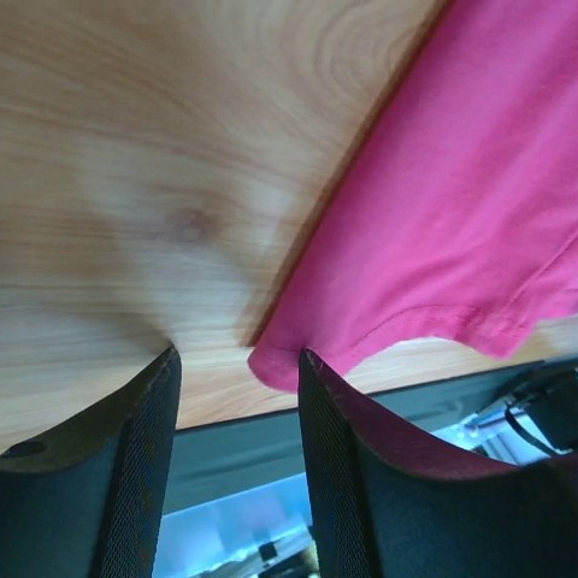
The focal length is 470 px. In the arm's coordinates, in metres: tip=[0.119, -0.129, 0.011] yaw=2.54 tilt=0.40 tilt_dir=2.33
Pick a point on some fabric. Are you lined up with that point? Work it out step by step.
Fabric: pixel (466, 231)
Spot straight below the gripper: (227, 337)
Error right in the image: about 0.079 m
Error up in the image: about 0.024 m
Image right, in the arm's axes = (cos(yaw), sin(yaw)) = (cos(2.54), sin(2.54)) = (-0.824, 0.566)
Image up, in the arm's axes = (-sin(yaw), cos(yaw)) = (-0.566, -0.824)
Move = error right * image right + error up * image up = 0.079 * (-0.824, 0.566) + 0.024 * (-0.566, -0.824) = (-0.079, 0.025) m
Target = tip + move = (0.119, -0.129) + (-0.079, 0.025) = (0.040, -0.104) m
Length of the move = sqrt((-0.079)^2 + 0.025^2) = 0.083 m
Lined up (within 0.02 m)? 0.083 >= 0.02, so no
